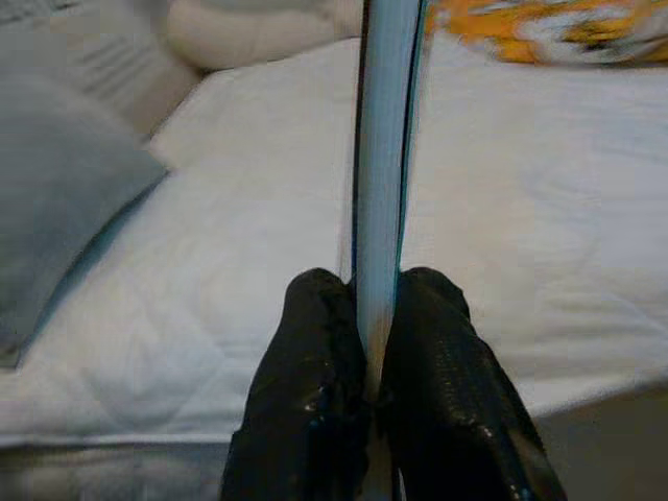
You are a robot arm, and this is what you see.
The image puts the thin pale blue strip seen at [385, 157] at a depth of 7.0cm.
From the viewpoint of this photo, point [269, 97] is 94.7cm away.
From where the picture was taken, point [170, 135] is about 90.5cm away.
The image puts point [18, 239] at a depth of 44.7cm.
